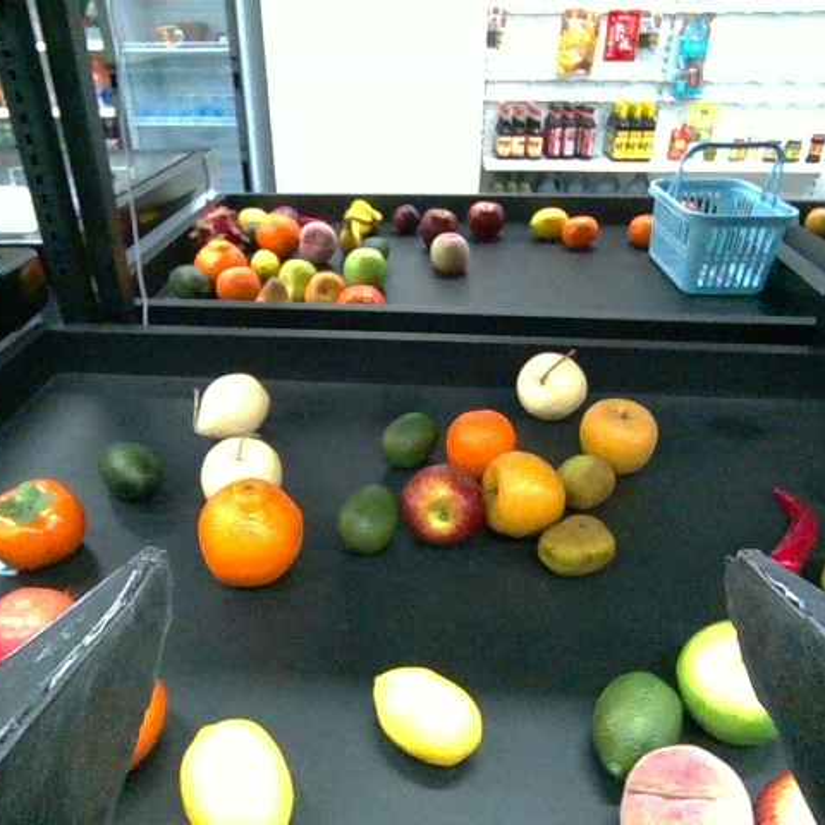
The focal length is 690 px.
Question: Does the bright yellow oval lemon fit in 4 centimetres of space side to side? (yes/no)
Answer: No

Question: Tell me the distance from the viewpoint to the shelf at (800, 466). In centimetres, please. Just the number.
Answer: 83.2

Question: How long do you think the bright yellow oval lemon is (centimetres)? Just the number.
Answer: 9.0

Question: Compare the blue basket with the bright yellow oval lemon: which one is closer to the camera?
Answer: bright yellow oval lemon

